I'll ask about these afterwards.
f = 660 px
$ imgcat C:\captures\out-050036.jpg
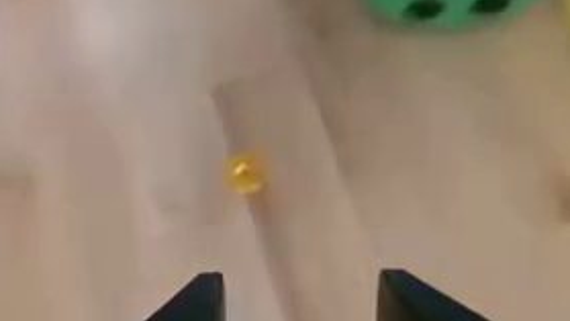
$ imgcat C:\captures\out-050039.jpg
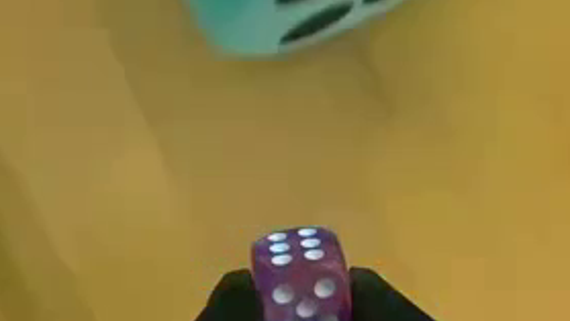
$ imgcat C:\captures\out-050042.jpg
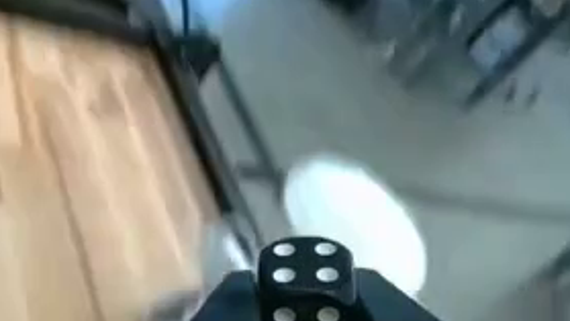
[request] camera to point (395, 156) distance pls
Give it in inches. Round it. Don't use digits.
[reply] One hundred eighteen inches.
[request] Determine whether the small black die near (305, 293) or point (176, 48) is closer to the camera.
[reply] The small black die near (305, 293).
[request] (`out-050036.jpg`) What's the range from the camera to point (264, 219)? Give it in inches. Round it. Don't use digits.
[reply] Eleven inches.
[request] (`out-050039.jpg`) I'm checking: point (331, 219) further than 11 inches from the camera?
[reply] No.
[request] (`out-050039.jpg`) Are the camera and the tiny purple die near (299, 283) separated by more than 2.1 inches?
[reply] Yes.
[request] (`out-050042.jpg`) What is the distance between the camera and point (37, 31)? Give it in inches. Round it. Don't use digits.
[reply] Twenty-three inches.
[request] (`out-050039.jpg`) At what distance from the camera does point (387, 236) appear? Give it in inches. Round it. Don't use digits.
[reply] Seven inches.
